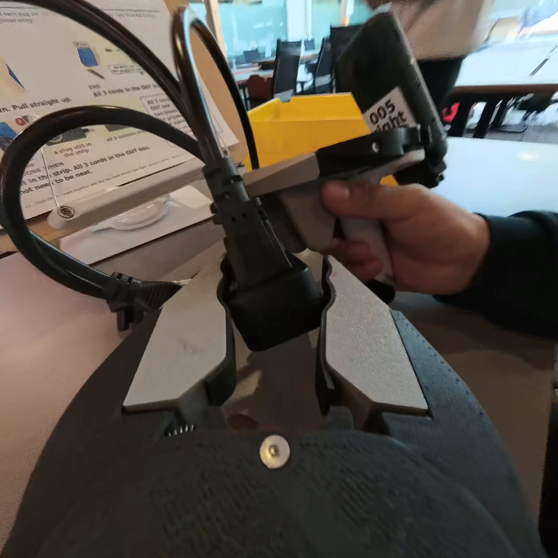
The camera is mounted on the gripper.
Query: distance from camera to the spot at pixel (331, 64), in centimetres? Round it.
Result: around 301 centimetres
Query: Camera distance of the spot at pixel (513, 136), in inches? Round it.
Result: around 103 inches
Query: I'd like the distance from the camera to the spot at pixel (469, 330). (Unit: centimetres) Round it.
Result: around 20 centimetres
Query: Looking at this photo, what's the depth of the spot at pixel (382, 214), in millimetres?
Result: around 165 millimetres
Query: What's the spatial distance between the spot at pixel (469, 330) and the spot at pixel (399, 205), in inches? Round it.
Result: around 5 inches
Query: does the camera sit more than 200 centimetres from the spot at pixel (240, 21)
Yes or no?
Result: yes
